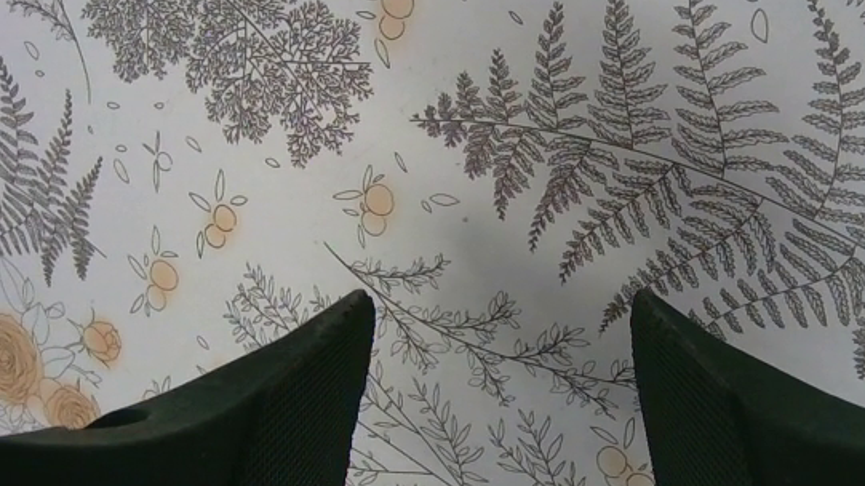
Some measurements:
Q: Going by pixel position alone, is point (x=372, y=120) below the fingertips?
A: No.
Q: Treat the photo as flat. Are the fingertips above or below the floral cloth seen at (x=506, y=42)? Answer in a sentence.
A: The fingertips appear below the floral cloth seen at (x=506, y=42) in the photo.
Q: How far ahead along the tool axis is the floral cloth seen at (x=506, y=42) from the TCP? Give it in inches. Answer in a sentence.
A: The along-axis distance from the fingertips to the floral cloth seen at (x=506, y=42) works out to 2.8 in.
